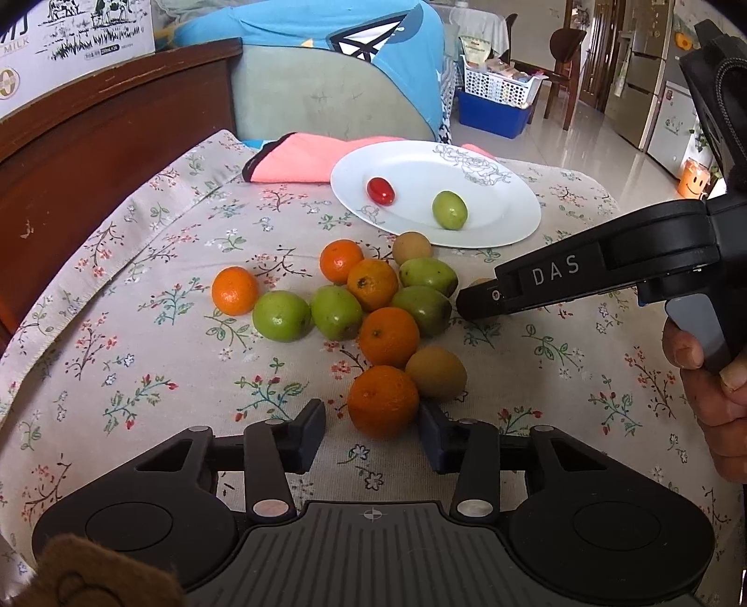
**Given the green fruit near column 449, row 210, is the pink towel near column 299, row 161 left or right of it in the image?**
left

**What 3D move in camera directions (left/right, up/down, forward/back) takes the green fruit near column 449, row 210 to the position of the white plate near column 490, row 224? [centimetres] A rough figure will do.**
right 4 / down 0 / forward 2

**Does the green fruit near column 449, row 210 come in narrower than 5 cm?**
Yep.

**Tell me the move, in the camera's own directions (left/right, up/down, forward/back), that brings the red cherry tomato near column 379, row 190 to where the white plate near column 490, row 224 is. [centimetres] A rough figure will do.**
right 10 / down 3 / forward 0

